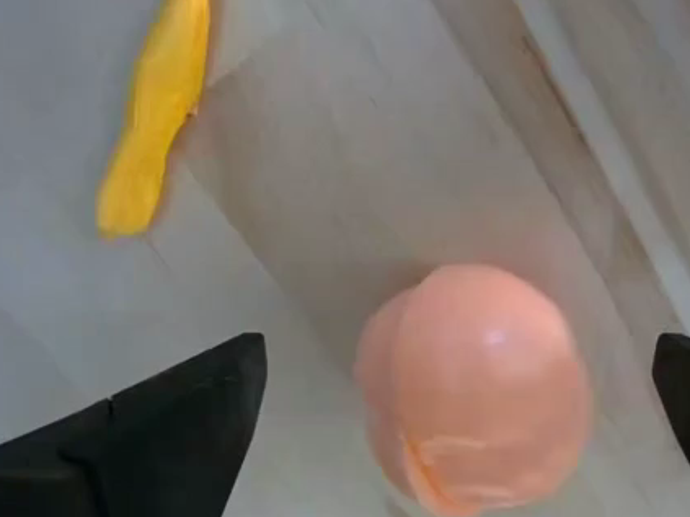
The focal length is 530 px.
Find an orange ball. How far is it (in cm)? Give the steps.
Position in the image: (473, 385)
Edges: (442, 268), (505, 508)
Apparent size = √((505 − 442)² + (508 − 268)²) = 248 px
Real size ≈ 5.4 cm
Distance from the camera = focal length × real size / apparent size = 530 × 5.4 / 248 = 11.5 cm
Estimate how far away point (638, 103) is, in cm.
11.5
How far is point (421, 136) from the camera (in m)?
0.125
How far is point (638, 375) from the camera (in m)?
0.142
